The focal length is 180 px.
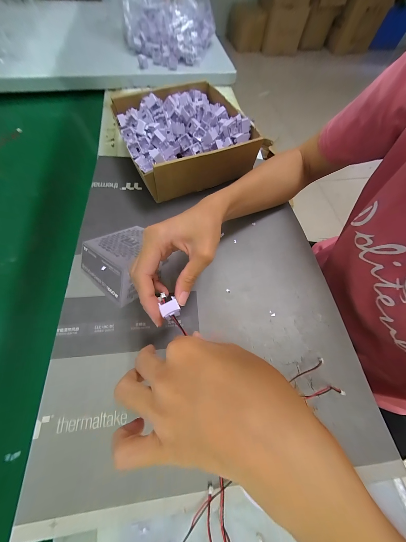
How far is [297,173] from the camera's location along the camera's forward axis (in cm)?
30.7

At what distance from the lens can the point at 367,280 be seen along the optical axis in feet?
0.86

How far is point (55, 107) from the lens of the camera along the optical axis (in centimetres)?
47.7

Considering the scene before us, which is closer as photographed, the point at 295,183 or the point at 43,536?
the point at 43,536

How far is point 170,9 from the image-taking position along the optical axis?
473 millimetres

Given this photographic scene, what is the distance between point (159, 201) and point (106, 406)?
0.29m

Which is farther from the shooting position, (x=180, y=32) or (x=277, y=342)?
(x=180, y=32)

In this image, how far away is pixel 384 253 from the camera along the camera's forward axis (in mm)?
236

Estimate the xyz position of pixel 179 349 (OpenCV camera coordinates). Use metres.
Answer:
(-0.016, 0.054, 0.127)

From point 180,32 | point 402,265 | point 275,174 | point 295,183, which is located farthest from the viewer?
point 180,32

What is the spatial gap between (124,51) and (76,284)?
2.176 ft

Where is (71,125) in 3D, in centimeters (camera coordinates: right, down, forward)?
(-38.0, -41.8, 53.3)

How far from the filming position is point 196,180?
309 millimetres

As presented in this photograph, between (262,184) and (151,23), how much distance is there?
58.7 cm

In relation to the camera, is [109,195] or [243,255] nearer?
[243,255]

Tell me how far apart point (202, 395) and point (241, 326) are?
0.476 feet

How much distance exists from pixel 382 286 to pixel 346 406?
0.15 metres

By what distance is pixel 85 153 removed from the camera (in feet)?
2.04

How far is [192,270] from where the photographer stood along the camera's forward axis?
7.57 inches

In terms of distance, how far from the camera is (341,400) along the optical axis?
210 mm

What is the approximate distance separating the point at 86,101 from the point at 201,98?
0.35 metres

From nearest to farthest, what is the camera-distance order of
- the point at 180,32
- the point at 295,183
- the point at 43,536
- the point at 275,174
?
the point at 43,536
the point at 275,174
the point at 295,183
the point at 180,32

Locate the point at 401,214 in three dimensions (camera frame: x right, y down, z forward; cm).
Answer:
(22.8, -6.5, 21.2)
